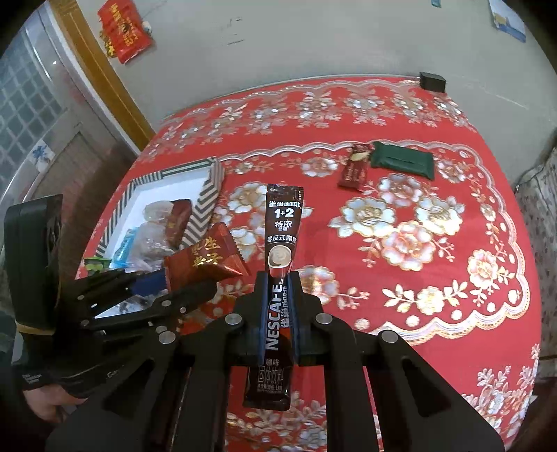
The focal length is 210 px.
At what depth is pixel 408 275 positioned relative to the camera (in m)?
0.18

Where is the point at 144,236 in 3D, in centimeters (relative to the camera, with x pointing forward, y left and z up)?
(25.0, 17.6, -1.3)

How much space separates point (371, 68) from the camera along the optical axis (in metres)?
0.42

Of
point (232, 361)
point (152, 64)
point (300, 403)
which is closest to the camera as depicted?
point (232, 361)

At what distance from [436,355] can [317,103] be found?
0.46 meters

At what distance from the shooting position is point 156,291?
162mm

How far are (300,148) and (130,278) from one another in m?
0.29

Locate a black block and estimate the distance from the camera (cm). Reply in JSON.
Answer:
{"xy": [432, 81], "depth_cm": 31.6}

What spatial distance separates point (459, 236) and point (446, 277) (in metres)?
0.06

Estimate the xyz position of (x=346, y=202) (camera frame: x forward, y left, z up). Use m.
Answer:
(0.246, -0.085, 0.030)

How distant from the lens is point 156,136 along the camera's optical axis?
0.55 metres

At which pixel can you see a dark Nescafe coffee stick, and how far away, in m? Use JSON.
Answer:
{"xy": [282, 236], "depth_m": 0.131}

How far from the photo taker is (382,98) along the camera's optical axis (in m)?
0.35

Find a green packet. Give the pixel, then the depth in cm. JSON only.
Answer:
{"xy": [401, 160], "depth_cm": 24.3}

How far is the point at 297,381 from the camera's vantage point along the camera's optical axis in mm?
158

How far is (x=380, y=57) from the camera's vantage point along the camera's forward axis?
1.257ft

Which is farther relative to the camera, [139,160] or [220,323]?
[139,160]

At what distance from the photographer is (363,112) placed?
0.33 meters

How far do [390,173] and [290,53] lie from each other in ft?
1.47

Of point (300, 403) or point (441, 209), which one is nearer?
point (300, 403)

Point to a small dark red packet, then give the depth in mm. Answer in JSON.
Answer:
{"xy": [353, 172], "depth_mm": 255}
